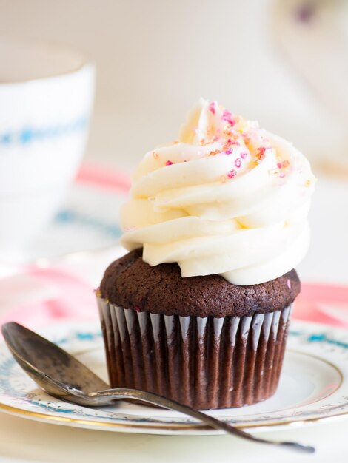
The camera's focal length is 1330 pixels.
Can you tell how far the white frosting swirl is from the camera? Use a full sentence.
Along the camera's viewing axis, the white frosting swirl is 41.7 centimetres out.
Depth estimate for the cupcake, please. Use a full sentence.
From the lens, the cupcake is about 41.5 centimetres away.
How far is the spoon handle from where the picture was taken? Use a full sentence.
Along the camera's viewing axis, the spoon handle is 37.5 centimetres out.
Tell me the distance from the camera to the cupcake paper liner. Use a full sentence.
The cupcake paper liner appears at a camera distance of 42.6 centimetres.
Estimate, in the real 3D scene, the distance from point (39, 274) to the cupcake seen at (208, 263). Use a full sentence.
distance from point (39, 274) to the cupcake seen at (208, 263) is roughly 14.1 centimetres
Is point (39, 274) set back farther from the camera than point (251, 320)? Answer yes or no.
yes
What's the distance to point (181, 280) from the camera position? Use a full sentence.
Along the camera's viewing axis, point (181, 280) is 41.9 centimetres out.
